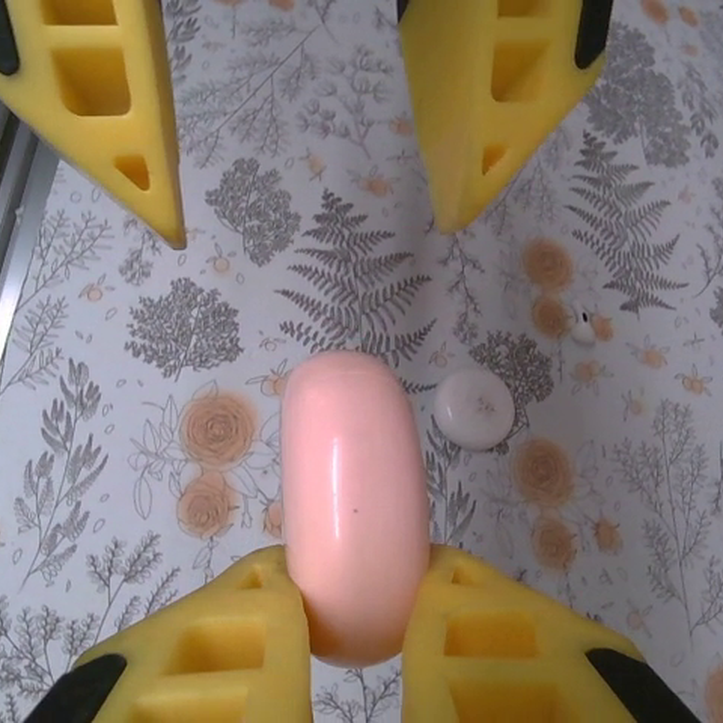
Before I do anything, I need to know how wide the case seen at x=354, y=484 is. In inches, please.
About 0.8 inches

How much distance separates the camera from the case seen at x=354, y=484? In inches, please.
About 3.0 inches

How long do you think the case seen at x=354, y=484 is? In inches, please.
About 1.7 inches

